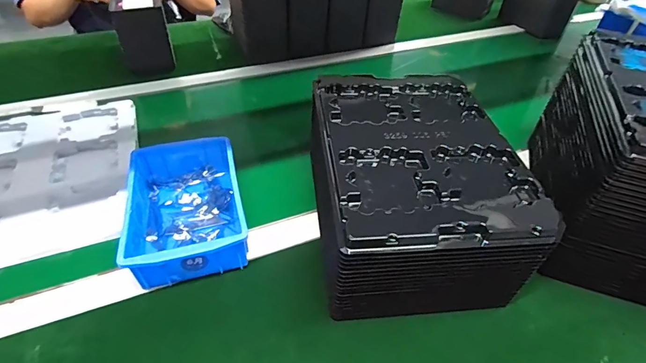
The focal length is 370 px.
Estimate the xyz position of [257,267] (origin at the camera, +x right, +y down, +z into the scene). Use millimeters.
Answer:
(-79, 104, 441)

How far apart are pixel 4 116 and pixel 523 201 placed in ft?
2.714

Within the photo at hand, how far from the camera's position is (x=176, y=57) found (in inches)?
32.11

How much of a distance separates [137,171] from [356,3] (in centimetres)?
62.4

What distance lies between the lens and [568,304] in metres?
0.421

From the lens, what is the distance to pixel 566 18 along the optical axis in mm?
993

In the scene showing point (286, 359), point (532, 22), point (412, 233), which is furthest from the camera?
point (532, 22)

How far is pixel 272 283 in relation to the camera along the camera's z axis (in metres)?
0.425

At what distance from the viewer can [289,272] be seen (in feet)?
1.431

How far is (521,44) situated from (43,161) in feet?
3.583

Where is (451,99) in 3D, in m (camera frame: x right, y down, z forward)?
(0.176, -0.112, 0.499)

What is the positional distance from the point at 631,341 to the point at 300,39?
78.0 cm

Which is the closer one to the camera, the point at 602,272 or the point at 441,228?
the point at 441,228

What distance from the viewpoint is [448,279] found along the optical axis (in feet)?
1.205

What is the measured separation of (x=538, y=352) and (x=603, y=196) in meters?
0.172

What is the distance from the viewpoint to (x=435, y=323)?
1.294 feet

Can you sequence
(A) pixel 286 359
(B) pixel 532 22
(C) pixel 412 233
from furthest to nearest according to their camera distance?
(B) pixel 532 22 → (A) pixel 286 359 → (C) pixel 412 233

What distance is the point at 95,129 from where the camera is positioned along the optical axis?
2.059 feet

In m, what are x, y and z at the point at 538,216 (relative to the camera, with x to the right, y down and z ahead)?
(0.199, 0.033, 0.337)

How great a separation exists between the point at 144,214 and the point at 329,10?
2.007ft

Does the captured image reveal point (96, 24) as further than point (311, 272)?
Yes

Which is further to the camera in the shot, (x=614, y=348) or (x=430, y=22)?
(x=430, y=22)

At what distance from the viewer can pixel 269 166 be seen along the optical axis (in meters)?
0.582
